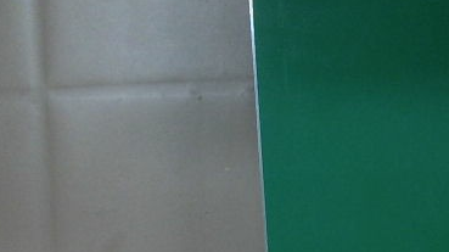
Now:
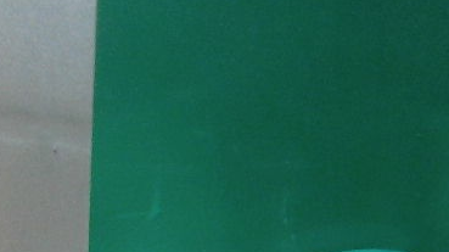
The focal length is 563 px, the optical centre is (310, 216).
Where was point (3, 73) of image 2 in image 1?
[165, 61]
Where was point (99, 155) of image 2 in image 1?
[259, 56]
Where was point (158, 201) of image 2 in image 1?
[288, 73]
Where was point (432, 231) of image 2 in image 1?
[413, 67]
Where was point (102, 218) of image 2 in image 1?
[263, 86]
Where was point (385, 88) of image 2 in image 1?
[380, 7]
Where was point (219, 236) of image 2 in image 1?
[318, 85]
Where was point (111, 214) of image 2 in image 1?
[267, 83]
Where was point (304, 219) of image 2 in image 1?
[355, 71]
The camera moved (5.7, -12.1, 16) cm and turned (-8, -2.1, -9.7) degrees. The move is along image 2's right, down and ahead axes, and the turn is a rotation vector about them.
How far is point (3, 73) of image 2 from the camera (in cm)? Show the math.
In image 1: (165, 61)
Lens distortion: small
Without the rotation = (165, 61) rotated by (8, 2.1, 9.7) degrees = (216, -48)
Shift in x = 216 - 3 = 213 px
Pixels from centre = 216 - 310 = -94 px
Depth = (focal length * move right - pixels from centre * move ahead) / shift = (563 * 5.7 - (-94) * 16) / 213 = (3209.1 - (-1504)) / 213 = 4713.1 / 213 = 22.1 cm
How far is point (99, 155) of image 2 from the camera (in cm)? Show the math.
In image 1: (259, 56)
Lens distortion: small
Without the rotation = (259, 56) rotated by (8, 2.1, 9.7) degrees = (313, -37)
Shift in x = 313 - 99 = 214 px
Pixels from centre = 313 - 310 = 3 px
Depth = (focal length * move right - pixels from centre * move ahead) / shift = (563 * 5.7 - 3 * 16) / 214 = (3209.1 - 48) / 214 = 3161.1 / 214 = 14.8 cm
